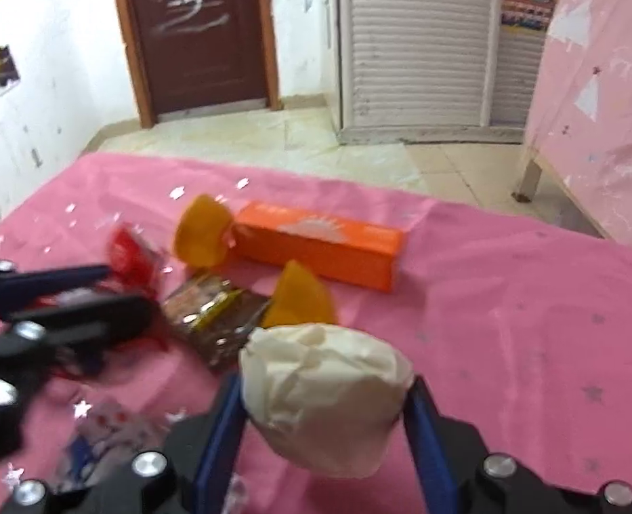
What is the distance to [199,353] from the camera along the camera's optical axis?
0.602 ft

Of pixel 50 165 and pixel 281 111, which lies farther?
pixel 281 111

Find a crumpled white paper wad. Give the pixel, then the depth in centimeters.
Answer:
[327, 395], 9.3 centimeters

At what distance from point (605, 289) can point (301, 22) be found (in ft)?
7.763

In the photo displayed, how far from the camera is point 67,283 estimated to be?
140 mm

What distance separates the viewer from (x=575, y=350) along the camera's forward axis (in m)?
0.176

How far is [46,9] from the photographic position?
1.574 meters

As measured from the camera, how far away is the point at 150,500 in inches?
2.56

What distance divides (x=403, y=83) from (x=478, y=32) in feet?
1.506

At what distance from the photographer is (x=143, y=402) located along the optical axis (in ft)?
0.552

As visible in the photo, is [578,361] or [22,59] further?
[22,59]

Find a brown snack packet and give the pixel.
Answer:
[215, 318]

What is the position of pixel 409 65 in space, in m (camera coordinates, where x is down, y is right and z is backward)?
(-0.903, 0.430, -1.780)

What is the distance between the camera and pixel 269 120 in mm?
2335

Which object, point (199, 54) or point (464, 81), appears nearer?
point (464, 81)

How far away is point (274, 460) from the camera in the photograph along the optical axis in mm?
147

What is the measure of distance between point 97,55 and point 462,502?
9.087 ft

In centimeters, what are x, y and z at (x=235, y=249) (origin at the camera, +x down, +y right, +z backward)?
(-0.5, -4.5, -23.3)

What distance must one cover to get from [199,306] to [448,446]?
0.142m
